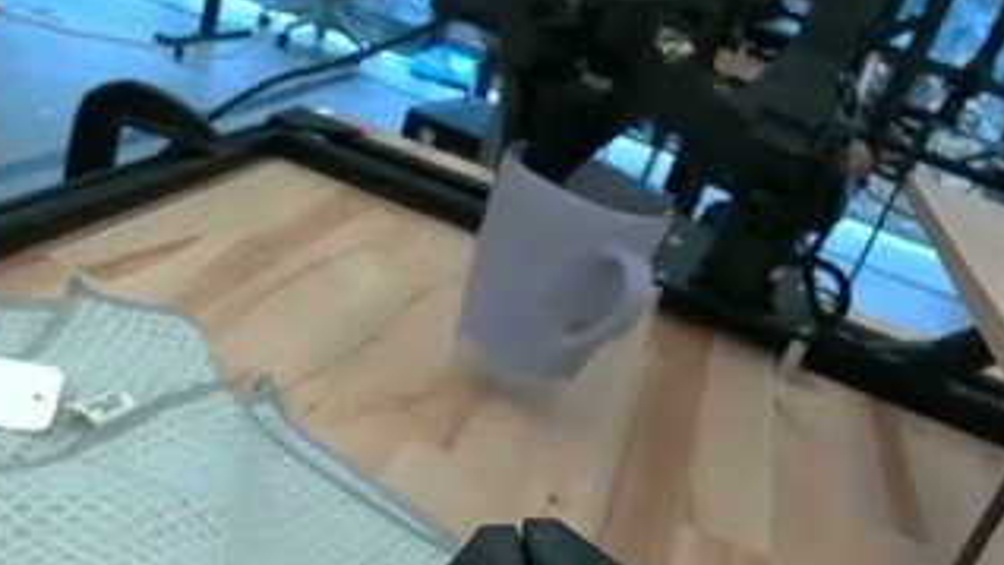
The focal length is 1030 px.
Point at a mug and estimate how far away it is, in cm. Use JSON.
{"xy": [560, 279], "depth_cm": 49.8}
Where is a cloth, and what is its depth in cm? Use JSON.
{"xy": [153, 557], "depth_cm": 31.4}
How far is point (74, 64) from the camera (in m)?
4.112
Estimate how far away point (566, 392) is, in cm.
57.4
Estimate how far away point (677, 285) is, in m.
0.732
